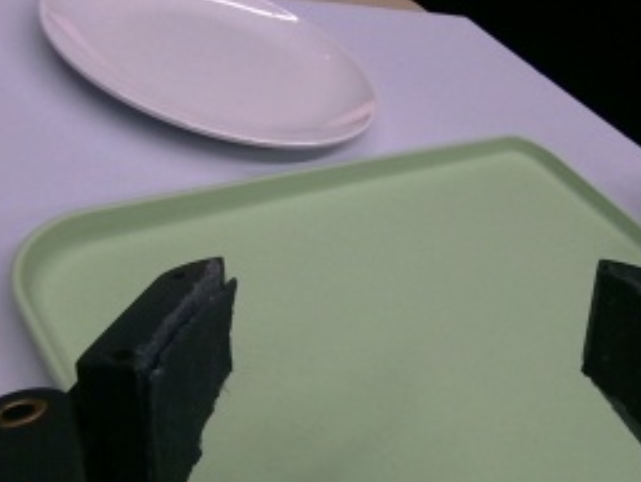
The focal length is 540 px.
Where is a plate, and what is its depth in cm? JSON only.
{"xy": [183, 43], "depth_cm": 34.9}
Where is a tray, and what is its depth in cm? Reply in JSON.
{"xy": [417, 438], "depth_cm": 20.8}
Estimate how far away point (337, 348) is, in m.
0.222
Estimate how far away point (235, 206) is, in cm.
25.2
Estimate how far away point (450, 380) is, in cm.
23.6
